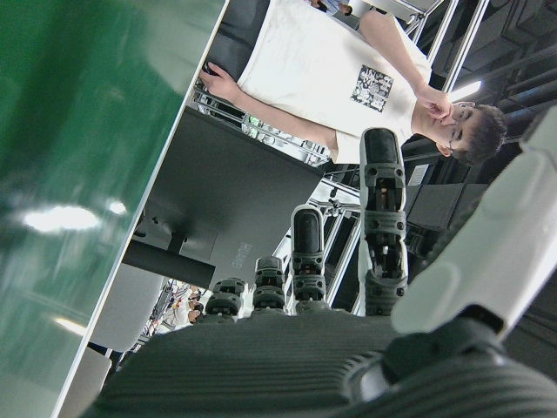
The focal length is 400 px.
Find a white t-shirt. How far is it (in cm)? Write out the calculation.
Pixel: (302, 48)
Edge pixels: (302, 117), (363, 39)
Span in the image = sqrt((363 - 302)^2 + (117 - 39)^2) = 99 px
Physical span ≈ 30.1 cm
Distance from the camera = focal length * physical span / span in the image = 400 * 30.1 / 99 = 121.6 cm
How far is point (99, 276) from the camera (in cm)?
20.9
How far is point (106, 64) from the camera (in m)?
0.13
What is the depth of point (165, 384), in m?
0.08
